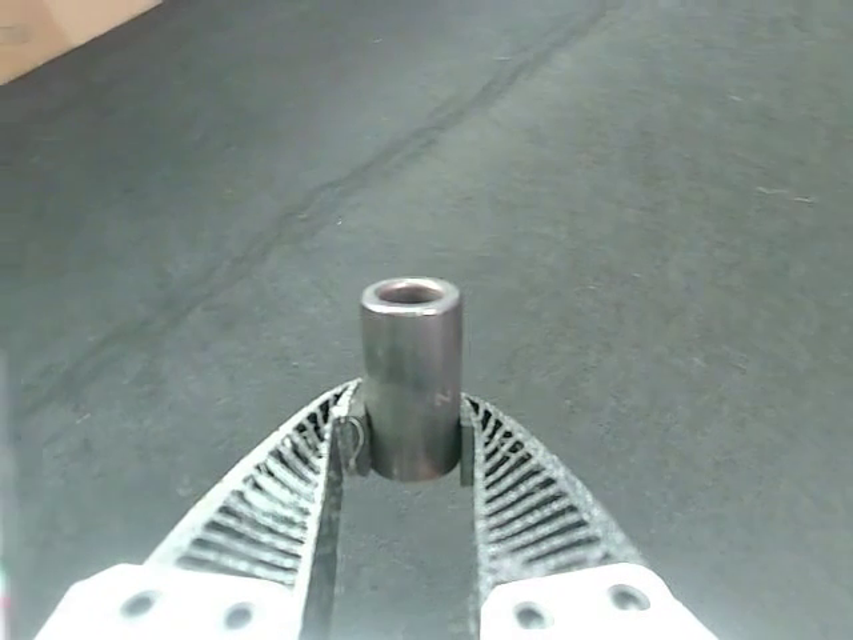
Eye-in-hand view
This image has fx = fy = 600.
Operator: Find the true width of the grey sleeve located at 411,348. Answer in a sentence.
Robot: The true width of the grey sleeve located at 411,348 is 0.7 inches.
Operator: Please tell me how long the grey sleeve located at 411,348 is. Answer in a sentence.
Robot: The length of the grey sleeve located at 411,348 is about 1.6 inches.
